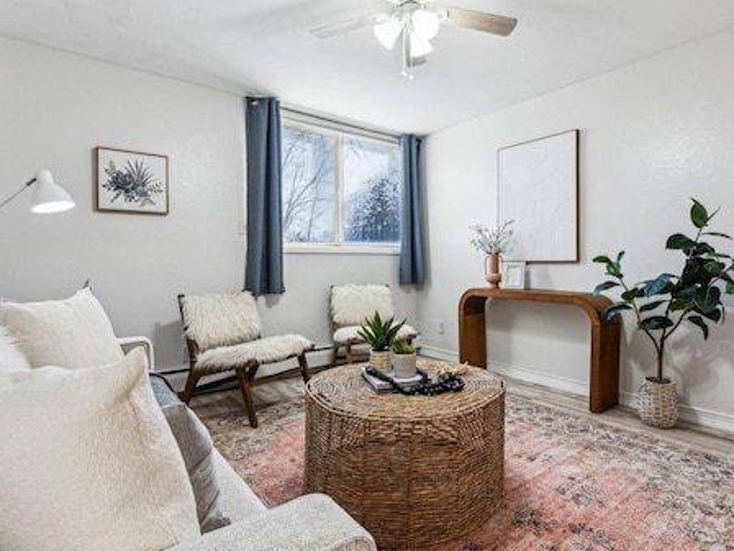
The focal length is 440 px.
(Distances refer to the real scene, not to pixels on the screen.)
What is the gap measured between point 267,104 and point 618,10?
2527 mm

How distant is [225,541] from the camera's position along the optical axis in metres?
0.67

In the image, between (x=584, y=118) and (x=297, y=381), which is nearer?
(x=584, y=118)

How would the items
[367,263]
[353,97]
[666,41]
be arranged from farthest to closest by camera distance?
[367,263] → [353,97] → [666,41]

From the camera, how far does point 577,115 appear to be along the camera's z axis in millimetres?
3115

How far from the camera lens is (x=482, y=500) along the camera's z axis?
1608 mm

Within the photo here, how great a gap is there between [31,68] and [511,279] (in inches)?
138

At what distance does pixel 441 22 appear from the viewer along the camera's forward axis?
210 cm

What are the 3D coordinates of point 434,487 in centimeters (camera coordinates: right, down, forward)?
(25, 75, 152)

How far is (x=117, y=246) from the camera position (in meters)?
3.20

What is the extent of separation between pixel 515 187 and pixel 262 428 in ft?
8.67

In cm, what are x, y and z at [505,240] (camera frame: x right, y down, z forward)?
(120, -30, 365)

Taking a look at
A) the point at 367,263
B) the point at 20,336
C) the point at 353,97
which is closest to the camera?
the point at 20,336

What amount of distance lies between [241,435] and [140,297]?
1.34 meters

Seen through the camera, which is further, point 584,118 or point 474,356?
point 474,356

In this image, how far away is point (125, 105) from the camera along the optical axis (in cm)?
321

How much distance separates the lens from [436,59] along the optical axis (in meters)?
2.88

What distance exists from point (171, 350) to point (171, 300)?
0.36m

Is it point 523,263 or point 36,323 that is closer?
point 36,323

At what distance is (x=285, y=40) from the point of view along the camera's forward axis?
2.72m

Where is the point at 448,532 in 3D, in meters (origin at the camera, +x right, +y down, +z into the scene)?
(0.30, 0.92, 1.52)

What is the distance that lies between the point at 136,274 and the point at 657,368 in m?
3.56

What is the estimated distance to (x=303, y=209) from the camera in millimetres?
4104
